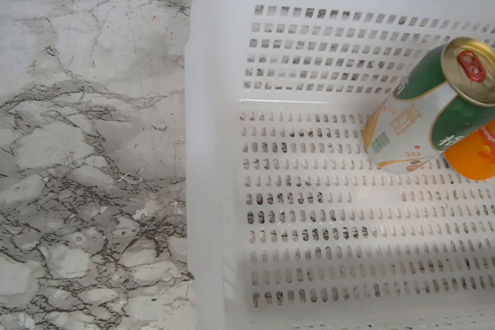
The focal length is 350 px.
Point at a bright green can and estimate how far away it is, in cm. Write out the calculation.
Pixel: (446, 100)
Endpoints: (412, 72), (457, 141)
Span in pixels = √((457 − 412)² + (141 − 72)²) = 82 px
True span ≈ 5.9 cm
Distance = focal length × true span / span in pixels = 350 × 5.9 / 82 = 25.2 cm
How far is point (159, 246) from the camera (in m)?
0.28
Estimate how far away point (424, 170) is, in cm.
34.3
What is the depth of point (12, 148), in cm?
28.6
